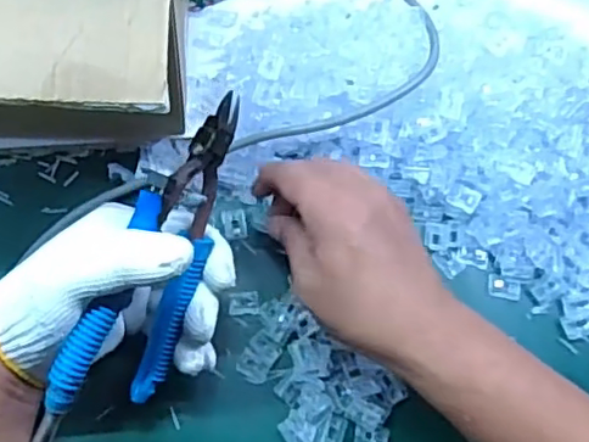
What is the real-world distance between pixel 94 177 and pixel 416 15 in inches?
10.60

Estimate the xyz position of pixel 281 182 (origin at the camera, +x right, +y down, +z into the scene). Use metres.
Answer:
(-0.009, -0.025, 0.442)

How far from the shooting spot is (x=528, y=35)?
0.535 m

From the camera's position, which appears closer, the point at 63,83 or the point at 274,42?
the point at 63,83

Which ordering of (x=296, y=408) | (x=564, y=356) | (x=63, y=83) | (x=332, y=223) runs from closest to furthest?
(x=63, y=83), (x=332, y=223), (x=296, y=408), (x=564, y=356)

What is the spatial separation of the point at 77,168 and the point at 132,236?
121 millimetres

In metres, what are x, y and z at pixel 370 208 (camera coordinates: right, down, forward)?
(0.041, -0.009, 0.419)

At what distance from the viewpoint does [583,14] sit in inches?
24.60

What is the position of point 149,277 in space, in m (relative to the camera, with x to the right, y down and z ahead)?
(-0.073, 0.027, 0.353)

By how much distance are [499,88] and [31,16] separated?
0.331m

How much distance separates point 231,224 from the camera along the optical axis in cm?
50.9

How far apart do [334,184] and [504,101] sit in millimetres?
171

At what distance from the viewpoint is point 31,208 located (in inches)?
19.35

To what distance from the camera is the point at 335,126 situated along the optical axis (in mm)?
504

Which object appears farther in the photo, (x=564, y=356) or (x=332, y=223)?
(x=564, y=356)

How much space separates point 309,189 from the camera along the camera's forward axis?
42.6 cm

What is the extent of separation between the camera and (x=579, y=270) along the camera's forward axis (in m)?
0.534

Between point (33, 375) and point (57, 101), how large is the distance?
0.154 m

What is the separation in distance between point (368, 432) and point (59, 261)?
0.728ft

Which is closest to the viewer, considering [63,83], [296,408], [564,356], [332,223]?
[63,83]

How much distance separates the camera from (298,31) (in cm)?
52.6

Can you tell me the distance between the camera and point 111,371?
0.456 m
